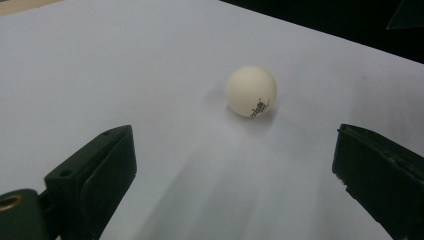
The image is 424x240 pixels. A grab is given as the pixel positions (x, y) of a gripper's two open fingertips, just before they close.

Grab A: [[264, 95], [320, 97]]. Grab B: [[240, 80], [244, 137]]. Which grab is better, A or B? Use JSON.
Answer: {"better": "B", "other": "finger_hits_object"}

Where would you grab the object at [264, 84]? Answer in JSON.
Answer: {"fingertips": [[215, 104], [277, 106]]}

